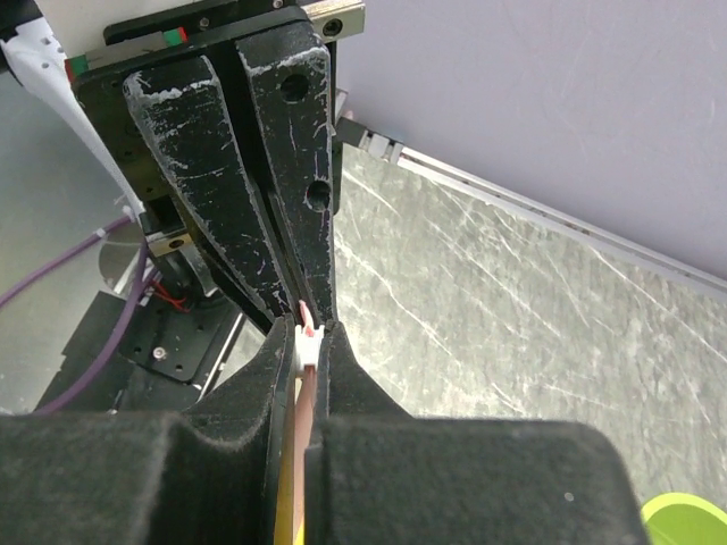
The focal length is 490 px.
real distance the surface at (x=107, y=114) to the surface at (x=53, y=506) (inches)	5
measured depth of the surface at (x=283, y=405) (inches)	3
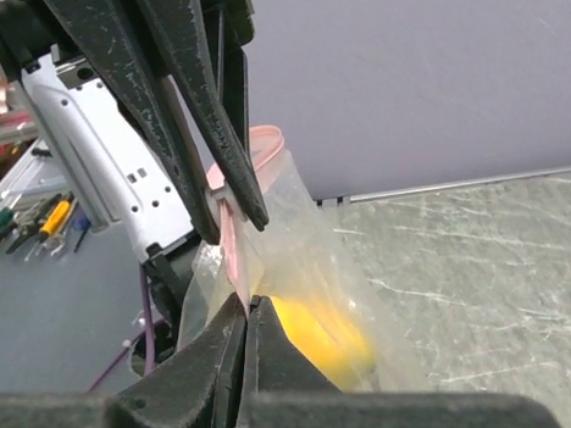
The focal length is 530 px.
real distance the surface at (x=466, y=116) to the surface at (x=89, y=406) (inches)	29
measured depth of the surface at (x=487, y=334) (inches)	20
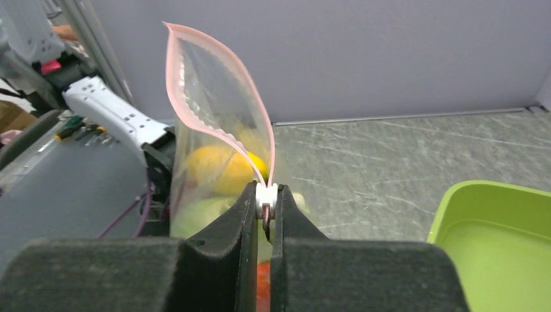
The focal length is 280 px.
real distance the surface at (x=366, y=180) to the surface at (x=124, y=32) (inches)	24
measured depth of the surface at (x=366, y=180) (inches)	21
